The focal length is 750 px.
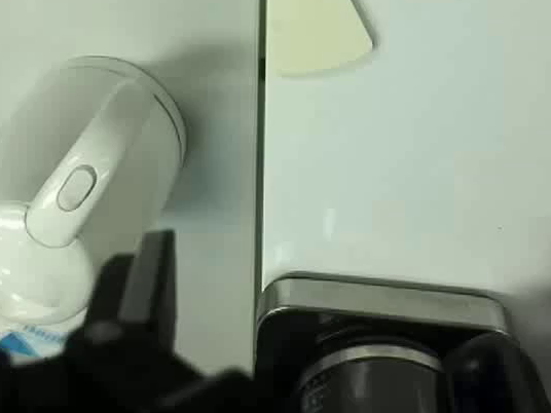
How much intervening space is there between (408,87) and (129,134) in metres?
0.206

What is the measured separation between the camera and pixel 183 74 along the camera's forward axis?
2.232 ft

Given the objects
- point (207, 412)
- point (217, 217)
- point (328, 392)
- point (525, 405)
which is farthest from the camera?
point (217, 217)

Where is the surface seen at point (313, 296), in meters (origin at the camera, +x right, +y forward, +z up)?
(0.029, 0.595, -0.070)

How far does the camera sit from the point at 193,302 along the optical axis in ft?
2.677

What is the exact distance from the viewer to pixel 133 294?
129 mm

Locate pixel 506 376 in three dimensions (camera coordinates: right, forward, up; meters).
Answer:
(0.151, 0.508, -0.112)

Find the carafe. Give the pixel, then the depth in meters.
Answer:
[372, 391], 0.535 meters

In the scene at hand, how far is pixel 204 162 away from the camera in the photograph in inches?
28.67

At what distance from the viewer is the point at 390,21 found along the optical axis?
508 mm

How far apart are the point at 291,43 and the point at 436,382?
258 mm

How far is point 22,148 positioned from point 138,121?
9.2 cm

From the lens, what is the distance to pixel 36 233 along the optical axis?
0.528 metres

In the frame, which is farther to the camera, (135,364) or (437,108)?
(437,108)

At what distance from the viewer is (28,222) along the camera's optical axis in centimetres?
52.6

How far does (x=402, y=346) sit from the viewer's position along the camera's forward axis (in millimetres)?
559

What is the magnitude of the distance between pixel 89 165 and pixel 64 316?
13.3cm

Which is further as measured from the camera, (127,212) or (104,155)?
(127,212)
